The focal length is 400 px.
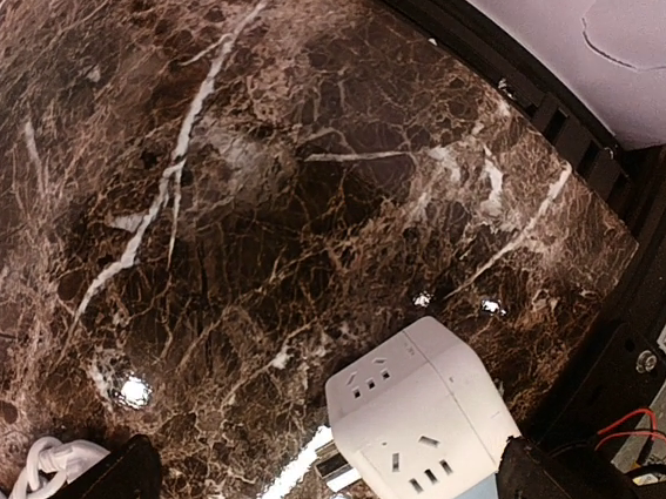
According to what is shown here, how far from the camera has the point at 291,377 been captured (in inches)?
7.00

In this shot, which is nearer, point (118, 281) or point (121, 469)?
point (121, 469)

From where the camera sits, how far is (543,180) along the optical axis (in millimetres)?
180

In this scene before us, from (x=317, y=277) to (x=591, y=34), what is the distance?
0.20 m

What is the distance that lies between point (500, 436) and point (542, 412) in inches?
3.43

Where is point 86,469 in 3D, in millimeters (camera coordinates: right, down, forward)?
(-121, 107, 151)

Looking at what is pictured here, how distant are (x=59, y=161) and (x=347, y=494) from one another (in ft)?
0.73

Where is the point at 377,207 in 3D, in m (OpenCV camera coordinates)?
(0.019, -0.018, 0.175)

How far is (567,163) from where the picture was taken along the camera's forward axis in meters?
0.18

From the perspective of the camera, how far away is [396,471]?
0.408ft

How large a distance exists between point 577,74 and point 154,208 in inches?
10.09

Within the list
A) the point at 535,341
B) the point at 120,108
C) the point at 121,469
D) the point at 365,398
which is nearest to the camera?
the point at 121,469

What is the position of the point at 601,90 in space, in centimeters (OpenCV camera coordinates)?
(17.2, -10.3, 20.5)

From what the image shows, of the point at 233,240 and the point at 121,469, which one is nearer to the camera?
the point at 121,469

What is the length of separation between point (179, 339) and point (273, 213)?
0.07 metres

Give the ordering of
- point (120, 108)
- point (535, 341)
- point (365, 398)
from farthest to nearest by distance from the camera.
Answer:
point (535, 341) > point (120, 108) > point (365, 398)

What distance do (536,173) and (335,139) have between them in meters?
0.10

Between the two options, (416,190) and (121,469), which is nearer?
(121,469)

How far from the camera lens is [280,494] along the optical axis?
0.598 feet

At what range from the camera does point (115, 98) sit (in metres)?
0.16

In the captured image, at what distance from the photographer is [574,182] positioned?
0.18 meters

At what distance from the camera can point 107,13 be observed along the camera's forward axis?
158mm

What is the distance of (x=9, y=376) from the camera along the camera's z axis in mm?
167
